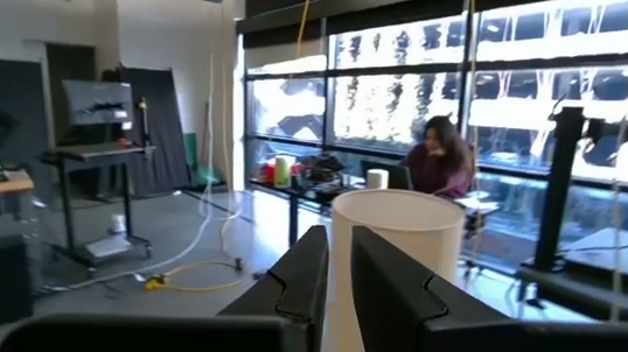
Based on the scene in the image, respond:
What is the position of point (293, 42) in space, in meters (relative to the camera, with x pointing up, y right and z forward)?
(1.601, -0.249, 4.519)

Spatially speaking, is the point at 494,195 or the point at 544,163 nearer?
the point at 544,163

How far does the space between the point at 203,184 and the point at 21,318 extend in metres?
3.120

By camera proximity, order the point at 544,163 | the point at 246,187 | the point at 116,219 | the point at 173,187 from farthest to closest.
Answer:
1. the point at 246,187
2. the point at 173,187
3. the point at 116,219
4. the point at 544,163

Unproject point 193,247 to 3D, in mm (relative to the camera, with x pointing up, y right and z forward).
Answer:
(-660, -1111, 3426)

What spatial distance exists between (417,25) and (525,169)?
62.32 inches

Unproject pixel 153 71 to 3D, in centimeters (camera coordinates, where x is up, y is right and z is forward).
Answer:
(130.6, -201.0, 464.1)

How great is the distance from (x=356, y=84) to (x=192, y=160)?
2524mm

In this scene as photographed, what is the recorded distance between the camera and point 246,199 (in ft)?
16.297

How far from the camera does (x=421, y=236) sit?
0.394m

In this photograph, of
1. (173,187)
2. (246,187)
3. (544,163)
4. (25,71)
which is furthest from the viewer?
(246,187)

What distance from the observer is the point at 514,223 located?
3135 millimetres

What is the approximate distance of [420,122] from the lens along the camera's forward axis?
3552mm

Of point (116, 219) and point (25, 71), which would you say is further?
point (25, 71)

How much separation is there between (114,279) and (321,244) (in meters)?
3.173

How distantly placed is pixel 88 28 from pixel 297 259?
208.96 inches

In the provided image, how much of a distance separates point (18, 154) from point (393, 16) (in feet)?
12.661

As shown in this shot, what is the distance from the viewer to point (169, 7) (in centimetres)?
463.3

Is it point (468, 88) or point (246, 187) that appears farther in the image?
point (246, 187)

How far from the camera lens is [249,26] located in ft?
16.090

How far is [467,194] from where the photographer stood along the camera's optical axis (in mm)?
2380

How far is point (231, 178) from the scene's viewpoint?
5237mm

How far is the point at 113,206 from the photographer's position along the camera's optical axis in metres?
3.894
